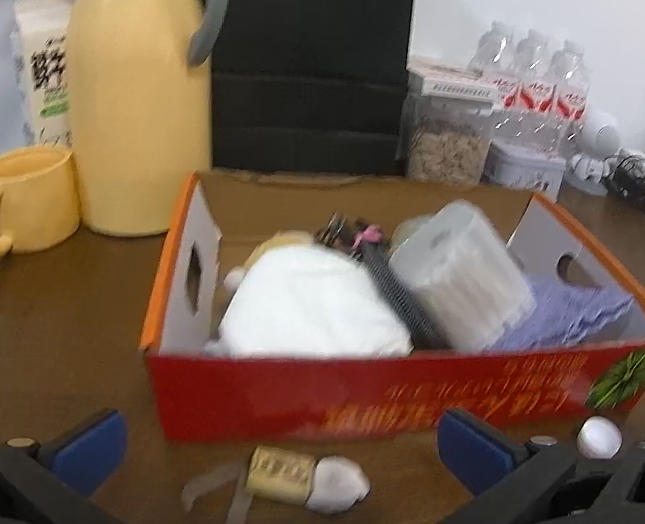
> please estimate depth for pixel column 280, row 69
Estimated at 51.9 cm.
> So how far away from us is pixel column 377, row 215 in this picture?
43.3 cm from the camera.
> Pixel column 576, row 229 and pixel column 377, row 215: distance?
Around 17.8 cm, point to point.
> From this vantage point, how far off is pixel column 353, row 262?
I'd say 29.7 cm.
